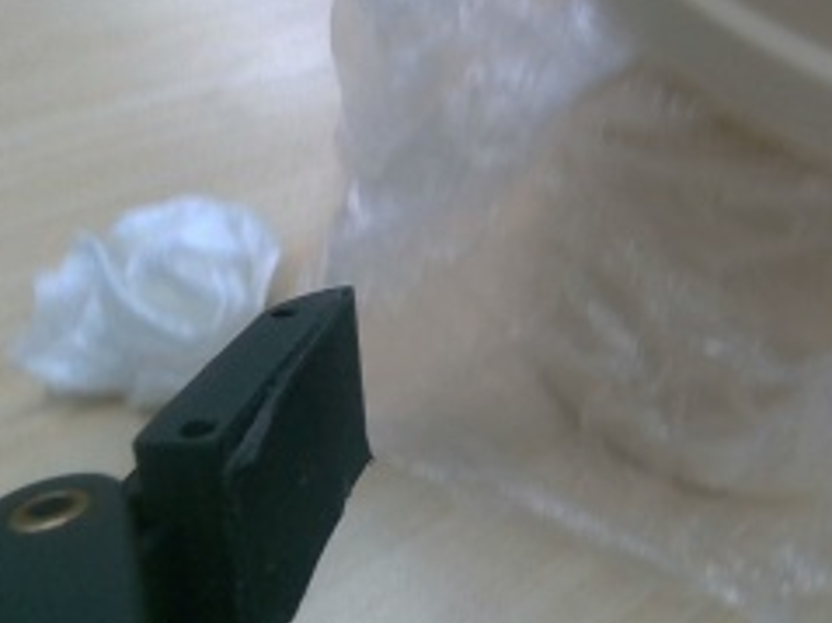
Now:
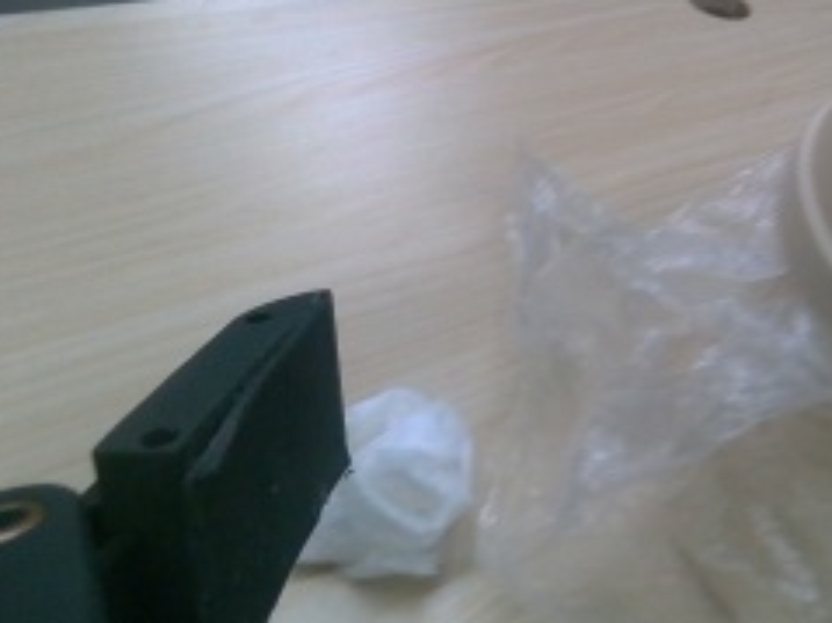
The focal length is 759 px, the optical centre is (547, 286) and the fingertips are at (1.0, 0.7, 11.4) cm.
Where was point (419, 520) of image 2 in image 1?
[186, 322]
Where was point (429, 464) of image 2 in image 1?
[205, 262]
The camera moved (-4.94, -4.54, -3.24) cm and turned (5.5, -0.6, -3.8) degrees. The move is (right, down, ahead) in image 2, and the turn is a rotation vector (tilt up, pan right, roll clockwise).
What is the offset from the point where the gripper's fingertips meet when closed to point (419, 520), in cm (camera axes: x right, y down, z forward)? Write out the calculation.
Same point in image 1: (186, 322)
Lens distortion: small
Corrected for the turn = (186, 322) rotated by (-5.5, 0.6, 3.8) degrees = (189, 371)
Disparity in x = 189 − 419 = -230 px
Pixels from centre = 189 − 547 = -358 px
Depth = (focal length × move right − pixels from centre × move ahead) ÷ disparity = (759 × (-4.94) − (-358) × (-3.24)) ÷ (-230) = (-3749.46 − 1159.92) ÷ (-230) = -4909.38 ÷ (-230) = 21.3 cm
Right of the camera = (x − centre x) × depth ÷ focal length = (419 − 547) × 21.3 ÷ 759 = -3.6 cm
Down from the camera = (y − centre y) × depth ÷ focal length = (520 − 286) × 21.3 ÷ 759 = 6.6 cm
From the fingertips = (right, down, depth) − fingertips = (-3.6, 6.6, 21.3) − (1.0, 0.7, 11.4) = (-4.6, 5.9, 9.9) cm
Is that point where the fingertips would close? no
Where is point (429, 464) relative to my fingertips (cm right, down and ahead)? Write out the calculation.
Same point in image 1: (205, 262)
Lens distortion: small
Corrected for the turn = (205, 262) rotated by (-5.5, 0.6, 3.8) degrees = (214, 313)
Disparity in x = 214 − 429 = -215 px
Pixels from centre = 214 − 547 = -333 px
Depth = (focal length × move right − pixels from centre × move ahead) ÷ disparity = (759 × (-4.94) − (-333) × (-3.24)) ÷ (-215) = (-3749.46 − 1078.92) ÷ (-215) = -4828.38 ÷ (-215) = 22.5 cm
Right of the camera = (x − centre x) × depth ÷ focal length = (429 − 547) × 22.5 ÷ 759 = -3.5 cm
Down from the camera = (y − centre y) × depth ÷ focal length = (464 − 286) × 22.5 ÷ 759 = 5.3 cm
From the fingertips = (right, down, depth) − fingertips = (-3.5, 5.3, 22.5) − (1.0, 0.7, 11.4) = (-4.5, 4.6, 11.1) cm
Is that point where the fingertips would close? no
